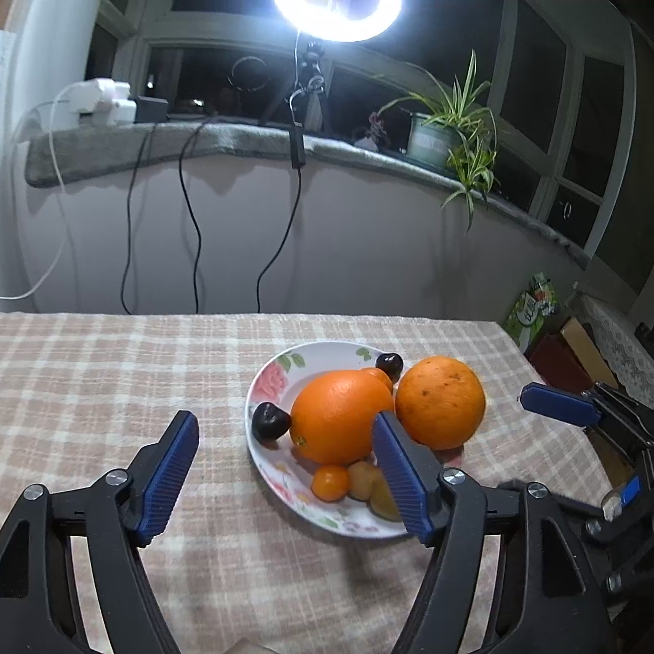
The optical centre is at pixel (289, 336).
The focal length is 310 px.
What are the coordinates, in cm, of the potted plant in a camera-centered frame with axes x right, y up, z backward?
(32.3, 37.6, -43.5)

